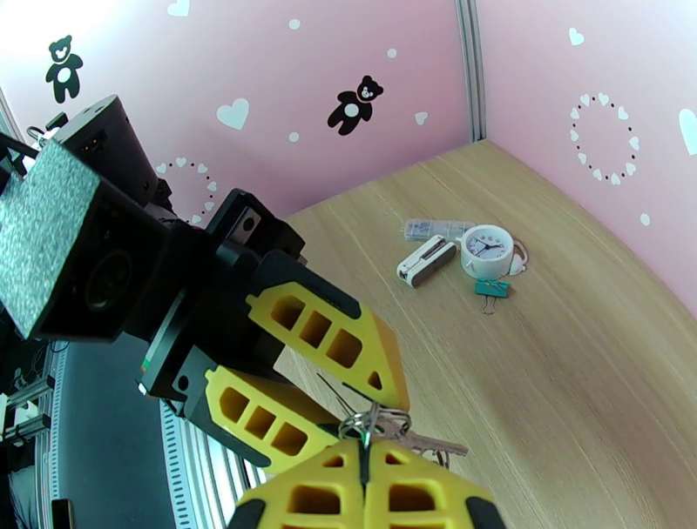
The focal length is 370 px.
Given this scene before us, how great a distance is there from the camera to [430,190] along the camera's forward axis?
744mm

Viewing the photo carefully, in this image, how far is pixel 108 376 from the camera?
1.876 ft

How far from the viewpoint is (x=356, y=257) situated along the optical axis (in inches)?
25.66

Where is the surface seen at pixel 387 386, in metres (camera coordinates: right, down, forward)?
(0.009, 0.037, 0.117)

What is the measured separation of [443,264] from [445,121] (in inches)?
18.18

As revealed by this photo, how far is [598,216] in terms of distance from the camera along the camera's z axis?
0.598 m

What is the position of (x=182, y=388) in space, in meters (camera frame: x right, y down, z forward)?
(-0.072, 0.046, 0.129)

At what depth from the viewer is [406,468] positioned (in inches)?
2.87

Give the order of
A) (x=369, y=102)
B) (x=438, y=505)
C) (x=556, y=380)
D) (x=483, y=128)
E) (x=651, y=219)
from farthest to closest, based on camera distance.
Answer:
(x=483, y=128), (x=369, y=102), (x=651, y=219), (x=556, y=380), (x=438, y=505)

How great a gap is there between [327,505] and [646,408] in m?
0.502

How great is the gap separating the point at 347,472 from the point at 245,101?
2.445 ft

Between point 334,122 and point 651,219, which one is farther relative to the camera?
point 334,122

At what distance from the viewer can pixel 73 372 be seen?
23.40 inches

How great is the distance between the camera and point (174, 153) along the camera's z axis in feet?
2.164

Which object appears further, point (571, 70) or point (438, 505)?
point (571, 70)

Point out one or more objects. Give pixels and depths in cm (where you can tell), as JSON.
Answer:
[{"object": "bare metal key", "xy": [429, 446]}, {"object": "metal rings", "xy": [371, 423]}, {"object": "white clock-face charm", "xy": [485, 246], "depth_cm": 56.5}, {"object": "small white block", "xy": [427, 261], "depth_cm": 57.6}, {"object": "wooden table", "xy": [558, 383], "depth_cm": 41.9}, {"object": "teal clip", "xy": [492, 288], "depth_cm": 53.2}]

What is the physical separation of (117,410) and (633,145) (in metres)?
1.013

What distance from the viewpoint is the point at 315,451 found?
11.1 centimetres
